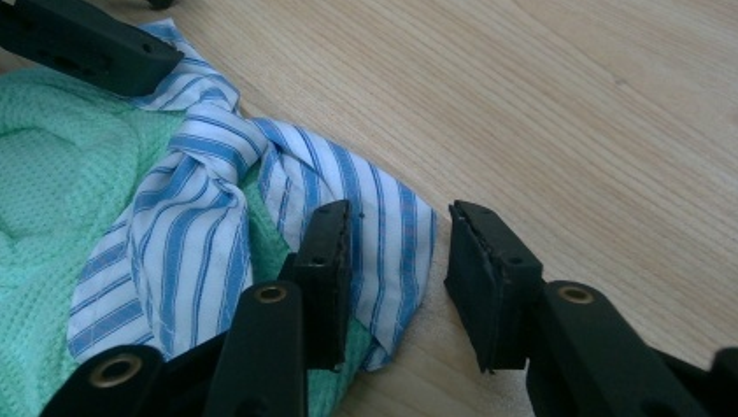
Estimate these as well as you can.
Please compute the straight-line distance between the point at x=432, y=254 and the striped collar @ x=384, y=226. (in m)
0.016 m

Please determine how far apart the point at x=670, y=219 and the point at x=69, y=195 are.
A) 0.180 m
B) 0.104 m
A)

How far is the point at x=649, y=167 located from the point at x=489, y=325?
A) 0.085 m
B) 0.060 m
C) 0.031 m
D) 0.043 m
A)

What's the camera's distance to the striped collar @ x=384, y=226?
A) 0.045 m
B) 0.091 m
C) 0.022 m
D) 0.186 m
B)

Give the range difference of the point at x=624, y=97 relative to the point at x=432, y=254.
A) 0.094 m
B) 0.028 m
C) 0.172 m
D) 0.051 m
B)

Is the point at x=489, y=325 farther from the camera than the point at x=69, y=195, or is it the other way around?
A) the point at x=489, y=325
B) the point at x=69, y=195
B)

How far is the point at x=624, y=97 away from the point at x=426, y=303?
A) 0.095 m
B) 0.016 m
C) 0.029 m
D) 0.052 m
A)

